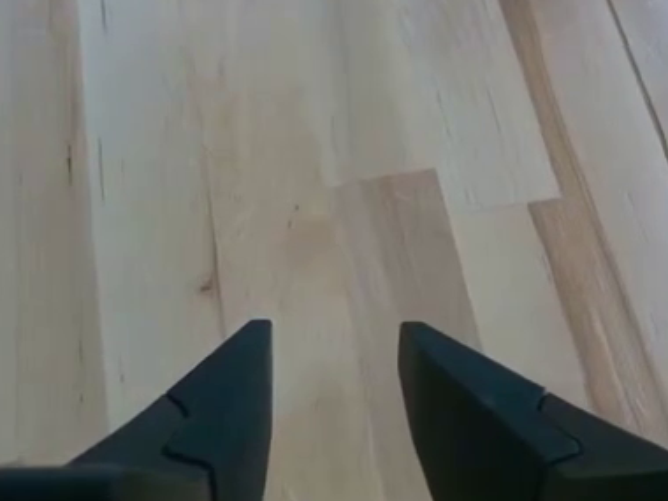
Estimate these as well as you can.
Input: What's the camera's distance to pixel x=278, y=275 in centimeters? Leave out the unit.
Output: 20.8
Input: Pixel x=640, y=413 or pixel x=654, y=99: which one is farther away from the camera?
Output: pixel x=654, y=99
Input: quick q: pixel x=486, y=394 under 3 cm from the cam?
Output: No
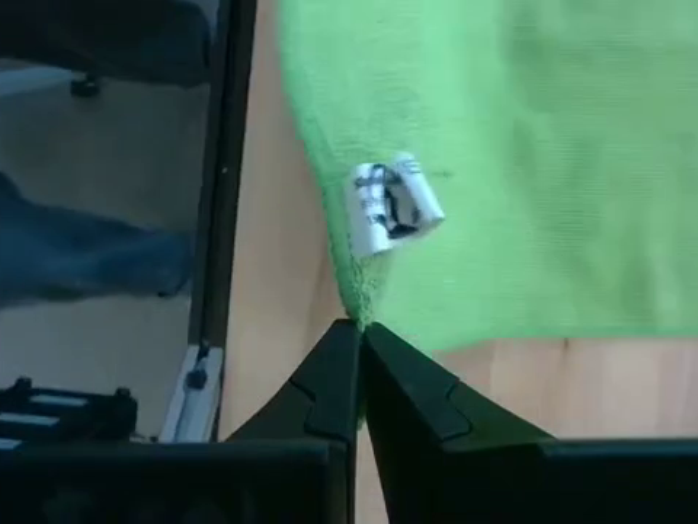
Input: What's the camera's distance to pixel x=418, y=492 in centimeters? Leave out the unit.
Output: 6.8
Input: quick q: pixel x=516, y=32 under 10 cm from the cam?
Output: No
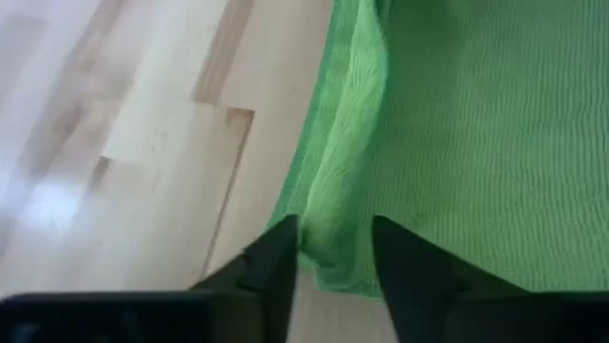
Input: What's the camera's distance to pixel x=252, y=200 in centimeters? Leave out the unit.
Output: 15.8
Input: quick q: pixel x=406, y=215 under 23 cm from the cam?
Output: Yes
